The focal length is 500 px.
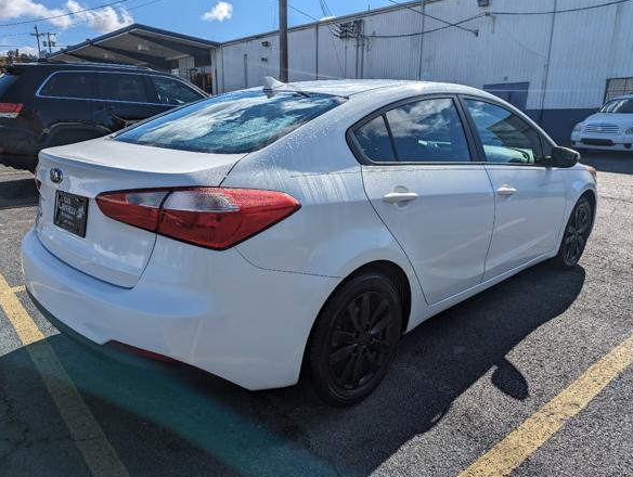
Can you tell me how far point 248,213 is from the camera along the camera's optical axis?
1.92 metres

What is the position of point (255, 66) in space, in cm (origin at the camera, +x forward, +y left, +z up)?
(3328, 406, 1139)

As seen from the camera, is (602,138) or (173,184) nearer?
(173,184)

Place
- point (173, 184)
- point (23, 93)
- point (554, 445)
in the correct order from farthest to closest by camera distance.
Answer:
point (23, 93) > point (554, 445) > point (173, 184)

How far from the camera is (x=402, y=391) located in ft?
8.77

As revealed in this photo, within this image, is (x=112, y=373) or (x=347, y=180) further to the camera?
(x=112, y=373)

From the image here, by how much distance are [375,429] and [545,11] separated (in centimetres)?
2090

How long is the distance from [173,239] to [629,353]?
2.79m

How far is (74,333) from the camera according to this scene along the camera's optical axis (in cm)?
217

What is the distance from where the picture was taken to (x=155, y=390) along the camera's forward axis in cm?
260

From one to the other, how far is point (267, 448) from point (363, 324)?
722 millimetres

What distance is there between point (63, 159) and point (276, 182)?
1090 mm

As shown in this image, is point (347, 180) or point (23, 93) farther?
point (23, 93)

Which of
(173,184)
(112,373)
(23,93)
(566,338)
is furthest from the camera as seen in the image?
(23,93)

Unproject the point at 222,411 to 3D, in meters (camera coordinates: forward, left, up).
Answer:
(2.46, 0.46, -0.85)

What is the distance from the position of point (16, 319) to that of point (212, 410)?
175 centimetres

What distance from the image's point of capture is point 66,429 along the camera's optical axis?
7.46 ft

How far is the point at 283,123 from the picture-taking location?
7.96 ft

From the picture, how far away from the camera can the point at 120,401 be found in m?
2.50

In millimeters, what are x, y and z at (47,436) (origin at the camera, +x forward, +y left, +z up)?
(2223, 1203, -883)

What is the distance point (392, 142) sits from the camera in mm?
2633

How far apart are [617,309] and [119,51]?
38209mm

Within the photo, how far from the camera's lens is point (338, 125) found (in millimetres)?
2391
